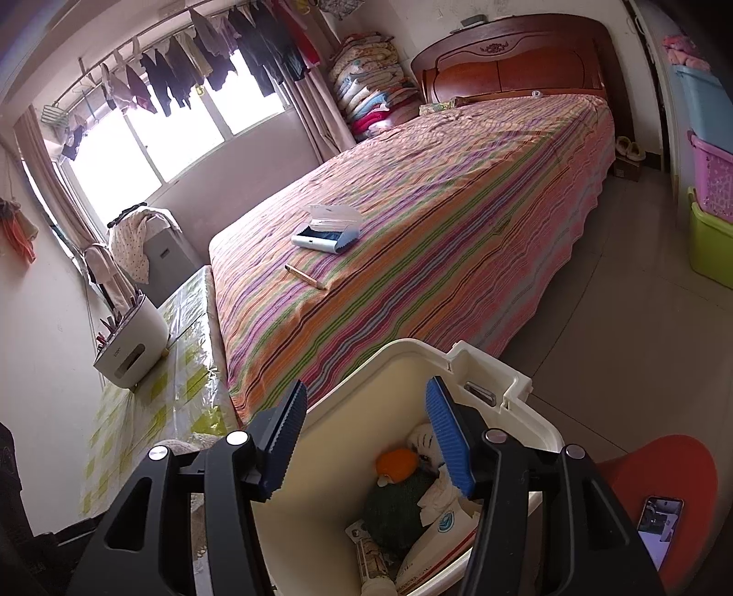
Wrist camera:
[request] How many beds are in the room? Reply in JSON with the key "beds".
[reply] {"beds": 1}
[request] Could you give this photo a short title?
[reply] Gripper over a bin in a bedroom
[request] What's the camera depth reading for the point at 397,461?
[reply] About 27 cm from the camera.
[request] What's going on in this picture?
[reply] A two-fingered gripper is held over an open cream container with assorted items inside, in a bedroom with a striped bedspread and laundry hanging by the window.
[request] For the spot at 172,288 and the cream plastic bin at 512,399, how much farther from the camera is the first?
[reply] About 167 cm.
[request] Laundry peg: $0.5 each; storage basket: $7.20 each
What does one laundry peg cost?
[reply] $0.5
